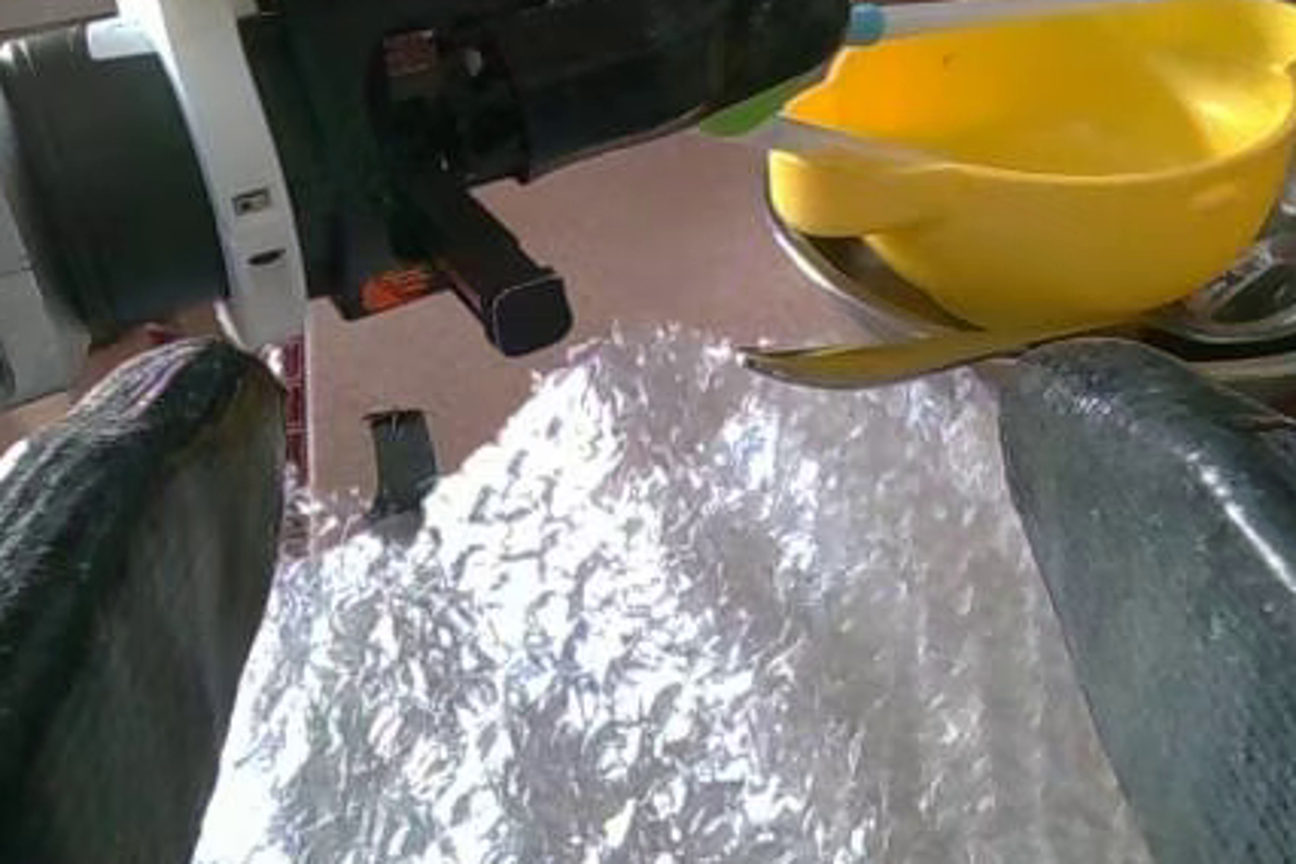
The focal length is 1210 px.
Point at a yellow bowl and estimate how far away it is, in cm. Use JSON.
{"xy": [1181, 92], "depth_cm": 30.5}
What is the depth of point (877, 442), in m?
0.220
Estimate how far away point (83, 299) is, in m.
0.179
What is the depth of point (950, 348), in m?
0.241
